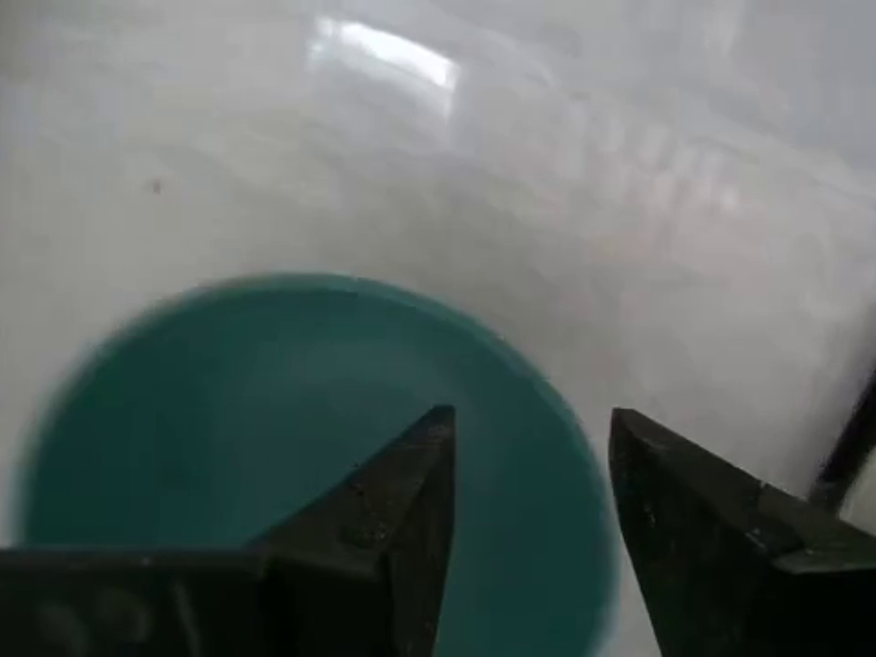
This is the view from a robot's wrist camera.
Prompt: Sideways, where's the dark teal bowl near x=258, y=438 compared to the fingertips? In mm, please. Format: JSON Use signs: + is right.
Response: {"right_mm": -78}

Prompt: Along the gripper's forward direction, how far do the fingertips have left to the dark teal bowl near x=258, y=438? In mm, please. Format: JSON
Response: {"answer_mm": 60}

